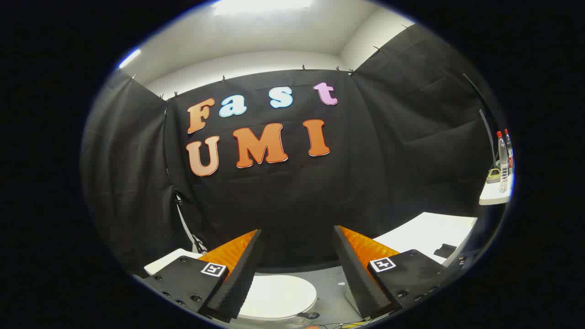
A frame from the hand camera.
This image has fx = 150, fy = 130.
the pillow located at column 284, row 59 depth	pillow not found
black cloth wall (x, y)	column 283, row 196
